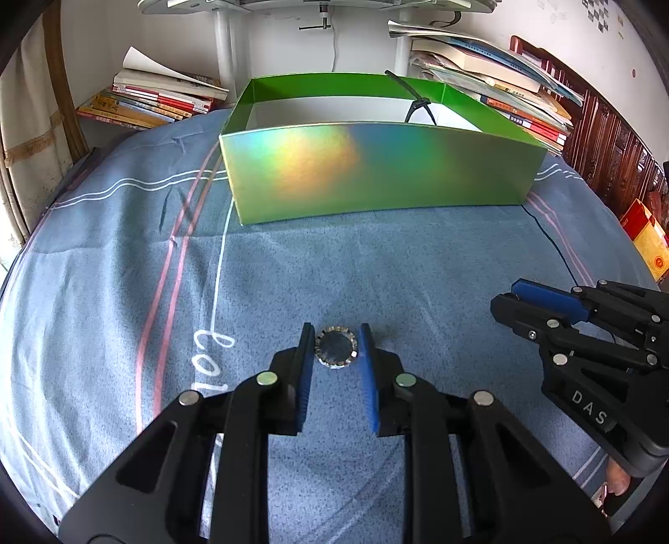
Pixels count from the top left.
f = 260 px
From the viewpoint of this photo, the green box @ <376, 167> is 0.16 m away.
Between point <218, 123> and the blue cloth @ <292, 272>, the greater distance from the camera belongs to point <218, 123>.
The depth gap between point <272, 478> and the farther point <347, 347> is 0.04 m.
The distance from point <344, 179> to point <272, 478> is 0.17 m.
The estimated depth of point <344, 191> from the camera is 0.17 m.
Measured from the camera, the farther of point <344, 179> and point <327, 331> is point <344, 179>.
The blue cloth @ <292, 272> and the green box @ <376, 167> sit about 0.09 m from each other.
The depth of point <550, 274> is 0.16 m.
